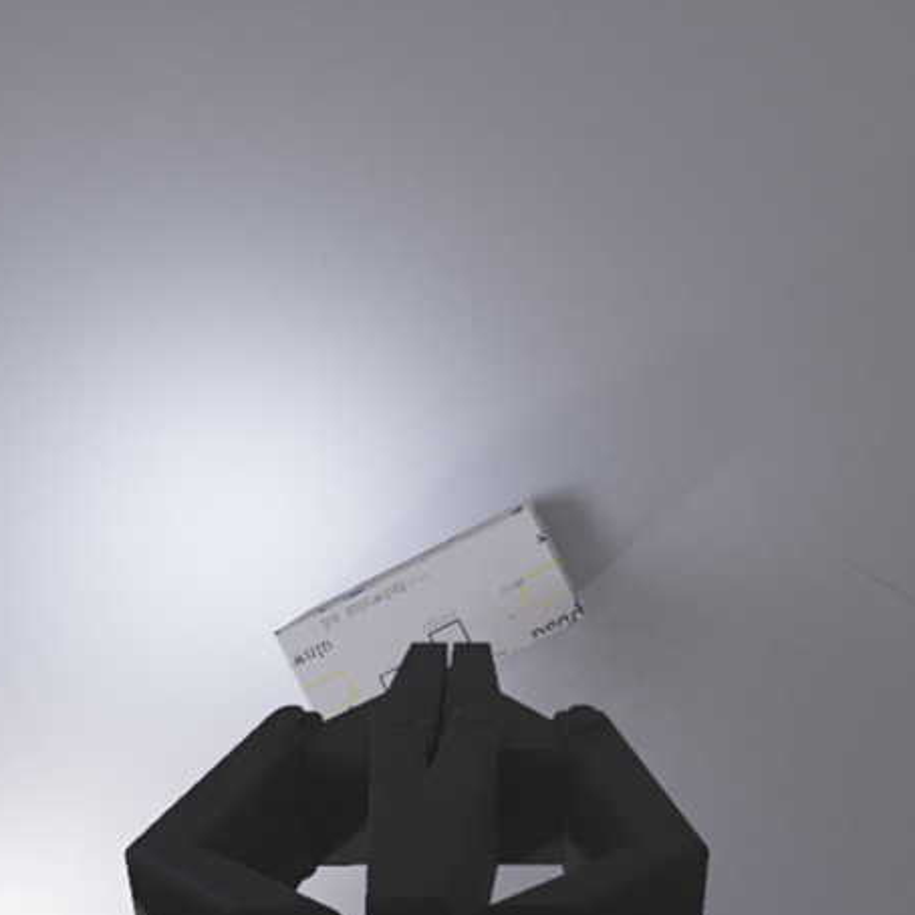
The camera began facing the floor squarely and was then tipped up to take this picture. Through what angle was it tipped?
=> 6°.
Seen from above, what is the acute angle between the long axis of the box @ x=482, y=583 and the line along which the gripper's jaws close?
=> 27°.
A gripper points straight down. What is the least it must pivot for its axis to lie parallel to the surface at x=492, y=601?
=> 90°.
